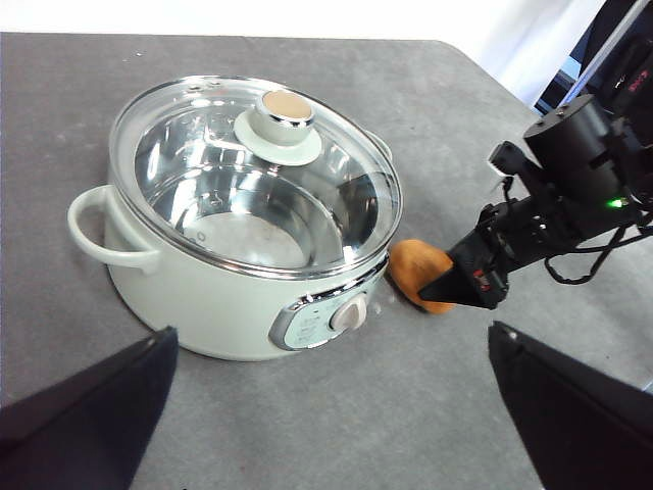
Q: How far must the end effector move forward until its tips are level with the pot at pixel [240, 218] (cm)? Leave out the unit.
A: 36.3
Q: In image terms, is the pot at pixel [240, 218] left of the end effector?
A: yes
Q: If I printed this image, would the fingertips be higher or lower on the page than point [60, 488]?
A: higher
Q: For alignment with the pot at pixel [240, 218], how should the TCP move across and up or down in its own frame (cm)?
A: left by 10.1; down by 7.6
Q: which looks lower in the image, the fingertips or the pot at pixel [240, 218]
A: the fingertips
